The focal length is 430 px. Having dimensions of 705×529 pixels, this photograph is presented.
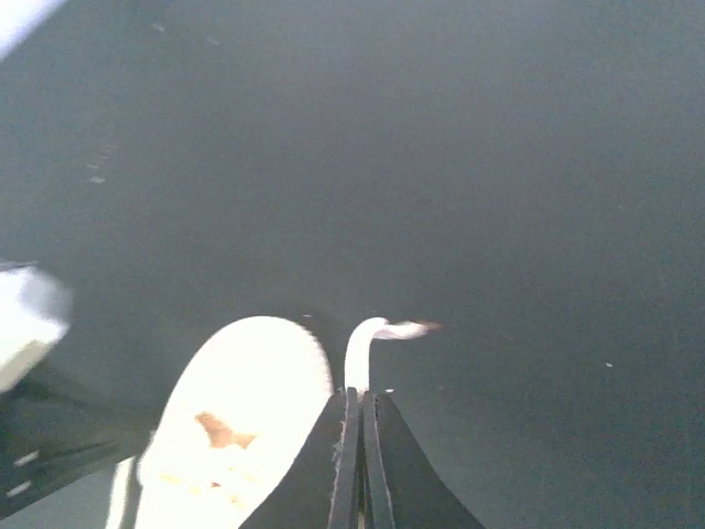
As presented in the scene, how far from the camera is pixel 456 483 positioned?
249mm

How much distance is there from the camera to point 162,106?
1.472 feet

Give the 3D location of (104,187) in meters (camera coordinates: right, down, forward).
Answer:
(-0.232, -0.074, 0.406)

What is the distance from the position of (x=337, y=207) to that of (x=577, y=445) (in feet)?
0.77

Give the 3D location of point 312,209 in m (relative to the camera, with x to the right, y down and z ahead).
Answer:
(-0.029, -0.046, 0.356)

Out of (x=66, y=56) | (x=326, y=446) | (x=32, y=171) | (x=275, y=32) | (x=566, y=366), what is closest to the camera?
(x=326, y=446)

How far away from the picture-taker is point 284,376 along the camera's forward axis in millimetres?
263

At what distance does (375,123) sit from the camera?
0.39 m

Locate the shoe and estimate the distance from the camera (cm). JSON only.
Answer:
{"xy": [243, 408], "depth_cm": 25.9}

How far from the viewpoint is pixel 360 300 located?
0.31 metres

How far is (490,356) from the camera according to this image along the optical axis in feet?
0.92

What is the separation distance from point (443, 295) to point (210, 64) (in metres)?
0.36

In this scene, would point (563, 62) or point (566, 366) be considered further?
point (563, 62)

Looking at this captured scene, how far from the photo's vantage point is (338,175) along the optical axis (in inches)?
14.49

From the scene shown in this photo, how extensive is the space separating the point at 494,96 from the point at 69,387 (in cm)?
38.8

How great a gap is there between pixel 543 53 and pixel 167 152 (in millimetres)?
368

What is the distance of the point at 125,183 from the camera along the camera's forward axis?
1.328ft

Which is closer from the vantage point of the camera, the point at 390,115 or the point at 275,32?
the point at 390,115
